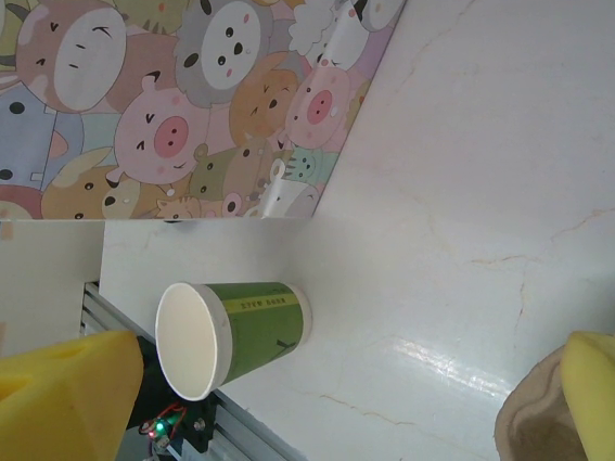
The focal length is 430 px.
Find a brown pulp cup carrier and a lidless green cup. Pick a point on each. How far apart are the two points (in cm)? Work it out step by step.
Brown pulp cup carrier: at (534, 431), depth ≈ 23.5 cm
Lidless green cup: at (220, 331), depth ≈ 30.0 cm
Difference in the image plane ≈ 19.6 cm
Depth difference = 30.0 - 23.5 = 6.5 cm
Straight-line distance = √(difference in the image plane² + depth difference²) = √(19.6² + 6.5²) = 20.6 cm
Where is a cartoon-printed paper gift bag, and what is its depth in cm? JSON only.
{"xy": [187, 80], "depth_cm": 24.1}
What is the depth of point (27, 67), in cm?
18.5
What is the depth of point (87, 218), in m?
0.239
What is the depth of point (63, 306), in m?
0.723
